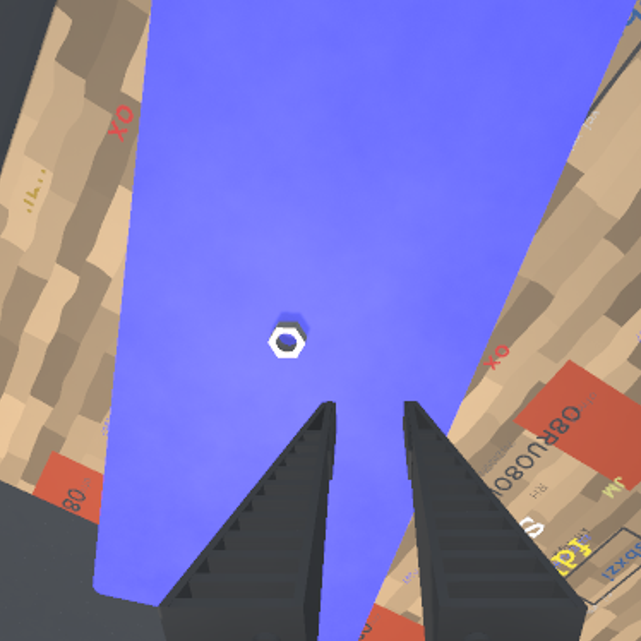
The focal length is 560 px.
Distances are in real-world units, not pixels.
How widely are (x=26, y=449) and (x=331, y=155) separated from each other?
38.3 centimetres

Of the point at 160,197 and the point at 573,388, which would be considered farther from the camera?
the point at 573,388

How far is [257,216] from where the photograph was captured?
1.368 feet

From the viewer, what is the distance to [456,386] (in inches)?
17.92

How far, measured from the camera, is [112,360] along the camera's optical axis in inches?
18.77

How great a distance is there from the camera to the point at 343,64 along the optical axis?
373 millimetres

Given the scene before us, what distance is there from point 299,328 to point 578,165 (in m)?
0.234

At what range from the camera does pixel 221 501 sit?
1.724 ft

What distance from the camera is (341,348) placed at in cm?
45.2

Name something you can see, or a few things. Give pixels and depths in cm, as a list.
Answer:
- nut (287, 348): 44.8 cm

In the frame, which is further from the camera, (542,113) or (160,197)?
(160,197)

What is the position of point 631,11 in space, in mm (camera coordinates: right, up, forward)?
(192, 191, 344)

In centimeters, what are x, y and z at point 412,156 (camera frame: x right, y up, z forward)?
(6.4, 11.3, 39.0)

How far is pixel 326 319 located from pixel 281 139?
136mm

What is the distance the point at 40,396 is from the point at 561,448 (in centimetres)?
45.7

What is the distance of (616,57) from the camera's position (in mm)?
355

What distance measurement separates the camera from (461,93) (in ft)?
1.220

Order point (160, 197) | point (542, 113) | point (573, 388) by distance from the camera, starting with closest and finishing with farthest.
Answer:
point (542, 113) < point (160, 197) < point (573, 388)
